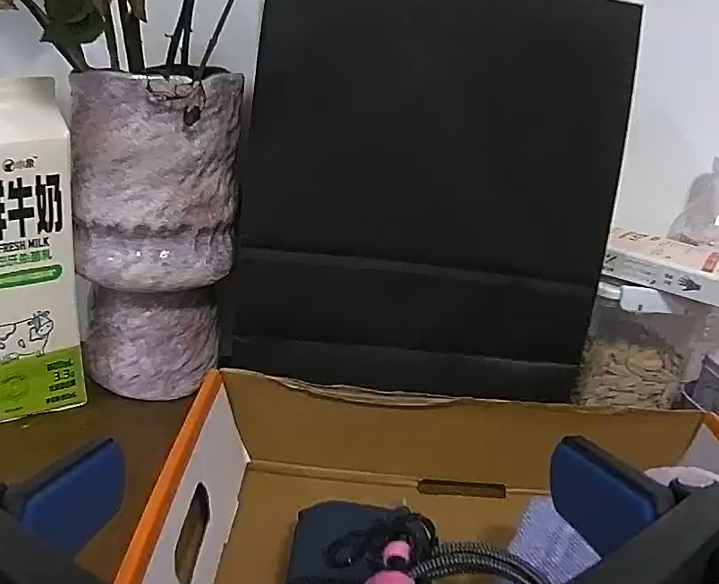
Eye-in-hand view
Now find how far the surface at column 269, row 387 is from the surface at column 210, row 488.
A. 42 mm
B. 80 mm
B.

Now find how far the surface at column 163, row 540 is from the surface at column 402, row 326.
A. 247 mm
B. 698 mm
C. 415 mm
A.

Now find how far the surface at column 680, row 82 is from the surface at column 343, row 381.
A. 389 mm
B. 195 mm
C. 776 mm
A.

